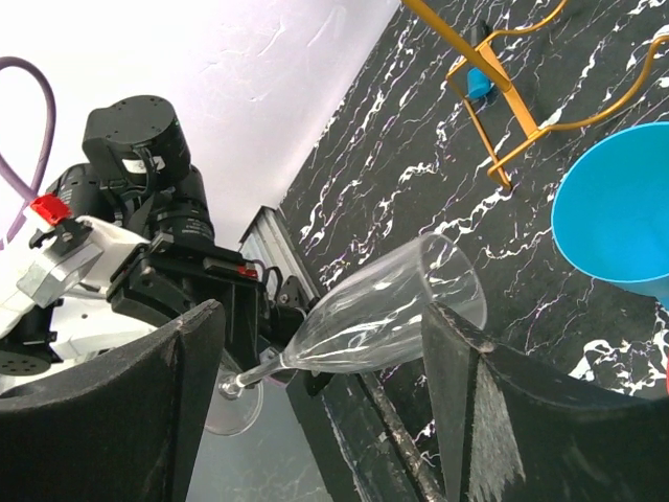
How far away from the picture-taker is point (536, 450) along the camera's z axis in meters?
0.063

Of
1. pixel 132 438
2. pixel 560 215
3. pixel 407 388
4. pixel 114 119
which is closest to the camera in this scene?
pixel 132 438

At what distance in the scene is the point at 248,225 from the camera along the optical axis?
89.5 cm

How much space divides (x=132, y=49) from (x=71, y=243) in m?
0.472

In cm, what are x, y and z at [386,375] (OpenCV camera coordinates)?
(6.2, 14.8, 53.6)

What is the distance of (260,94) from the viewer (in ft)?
2.465

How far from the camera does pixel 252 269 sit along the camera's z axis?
14.89 inches

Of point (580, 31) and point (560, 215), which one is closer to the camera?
point (560, 215)

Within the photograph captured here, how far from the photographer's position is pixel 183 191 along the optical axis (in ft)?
1.272

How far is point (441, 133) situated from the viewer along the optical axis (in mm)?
570

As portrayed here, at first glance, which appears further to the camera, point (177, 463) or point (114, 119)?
point (114, 119)

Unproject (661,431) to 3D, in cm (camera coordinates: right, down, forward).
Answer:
(3.2, 1.8, 4.3)

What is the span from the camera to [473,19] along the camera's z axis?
581 millimetres

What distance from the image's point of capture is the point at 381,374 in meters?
0.543

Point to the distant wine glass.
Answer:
[392, 312]

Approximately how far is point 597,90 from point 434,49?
0.260m

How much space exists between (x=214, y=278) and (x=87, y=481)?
0.288 metres

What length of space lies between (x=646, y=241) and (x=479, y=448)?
27.1 cm
